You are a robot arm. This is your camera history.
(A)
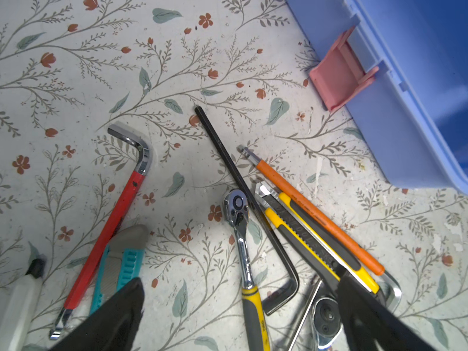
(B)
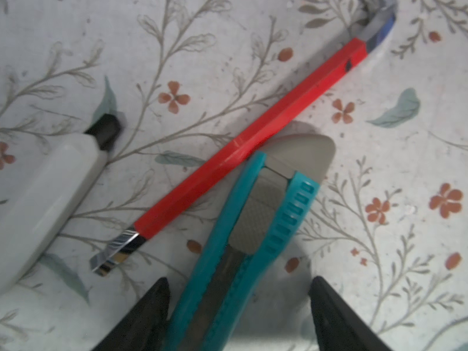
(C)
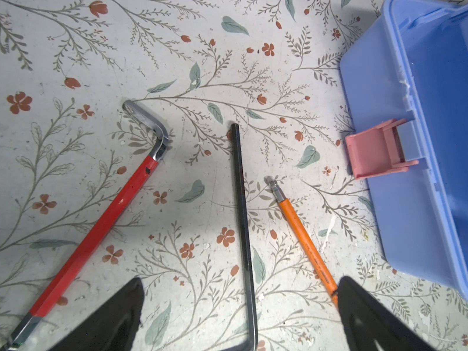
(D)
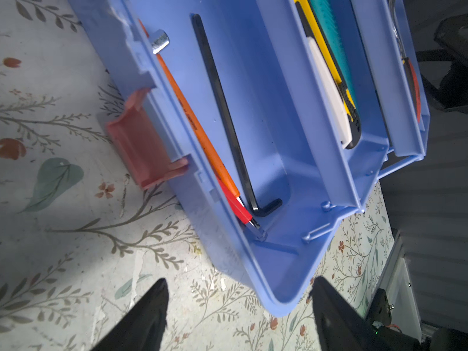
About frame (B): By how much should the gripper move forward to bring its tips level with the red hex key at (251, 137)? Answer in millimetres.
24 mm.
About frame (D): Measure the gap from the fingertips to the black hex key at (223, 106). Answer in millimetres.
149 mm.
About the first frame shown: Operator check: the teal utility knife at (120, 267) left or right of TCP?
Left.
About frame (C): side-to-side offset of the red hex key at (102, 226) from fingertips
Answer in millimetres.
Left: 105 mm.
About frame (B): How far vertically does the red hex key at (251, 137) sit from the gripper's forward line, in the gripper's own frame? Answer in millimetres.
Up: 63 mm.
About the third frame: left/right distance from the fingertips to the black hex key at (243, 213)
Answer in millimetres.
Right: 5 mm.
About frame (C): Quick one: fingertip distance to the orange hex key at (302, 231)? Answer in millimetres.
117 mm.
